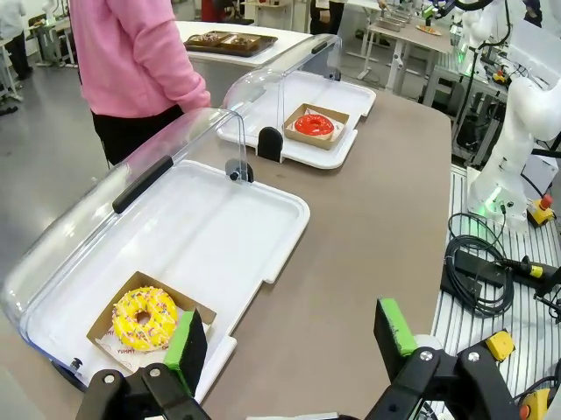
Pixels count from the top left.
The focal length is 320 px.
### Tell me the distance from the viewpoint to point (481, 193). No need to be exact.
82 centimetres

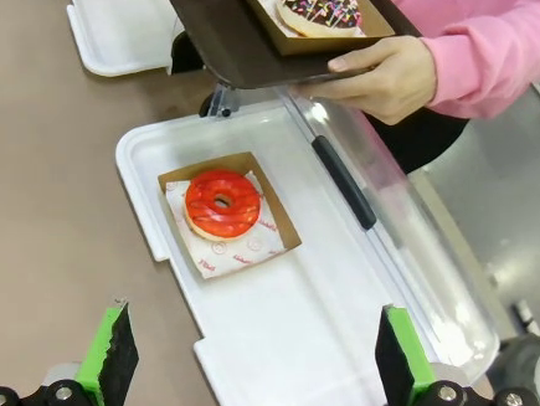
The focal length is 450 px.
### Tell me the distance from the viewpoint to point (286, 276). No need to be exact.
53 centimetres

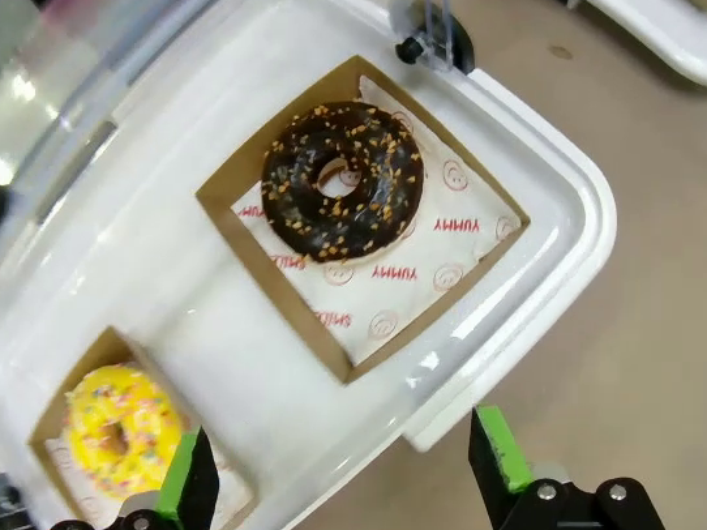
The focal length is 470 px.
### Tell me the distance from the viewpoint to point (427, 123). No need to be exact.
26 centimetres

